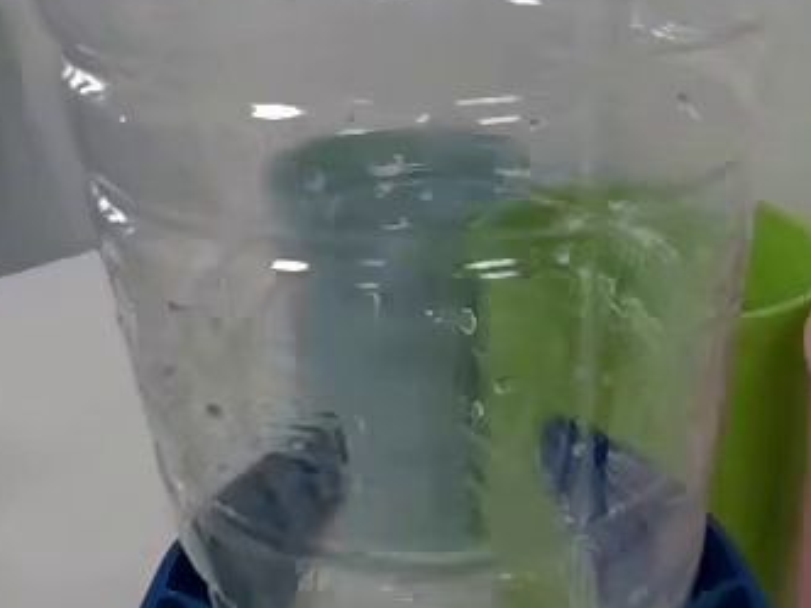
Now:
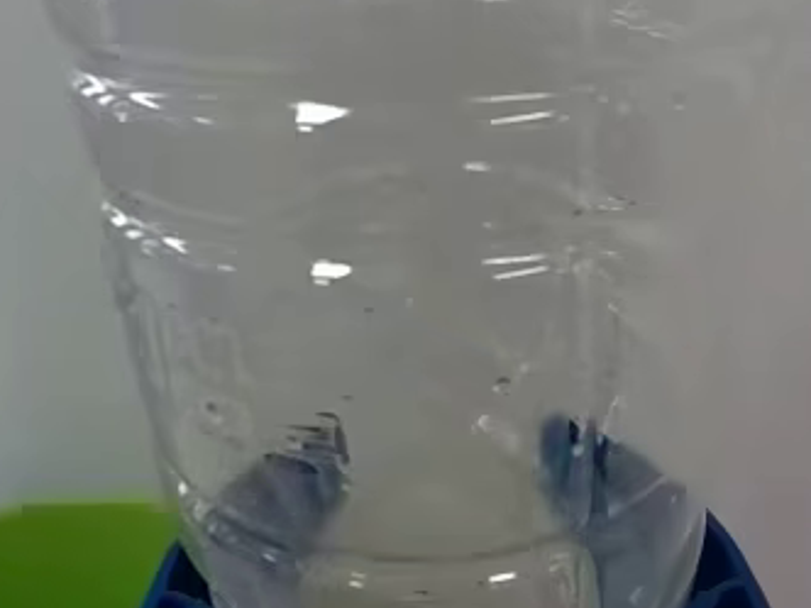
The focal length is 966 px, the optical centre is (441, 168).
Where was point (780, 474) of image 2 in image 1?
out of view
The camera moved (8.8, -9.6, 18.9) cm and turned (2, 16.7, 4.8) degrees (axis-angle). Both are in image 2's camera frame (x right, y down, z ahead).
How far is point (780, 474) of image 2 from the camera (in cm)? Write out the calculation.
In image 1: out of view, so can't triangulate
Estimated depth ≈ 42.6 cm
